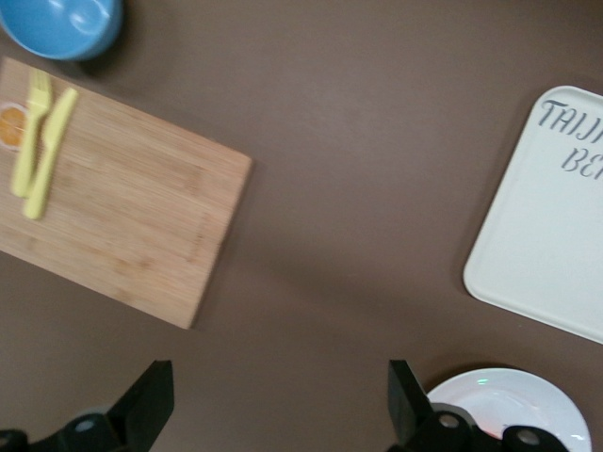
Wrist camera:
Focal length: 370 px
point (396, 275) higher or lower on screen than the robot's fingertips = higher
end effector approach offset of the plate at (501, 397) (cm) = 29
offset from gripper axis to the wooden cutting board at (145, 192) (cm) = 19 left, 8 up
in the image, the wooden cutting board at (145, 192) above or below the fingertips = above
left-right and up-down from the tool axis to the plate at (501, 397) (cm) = 26 right, 18 down
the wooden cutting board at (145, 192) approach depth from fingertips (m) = 0.30
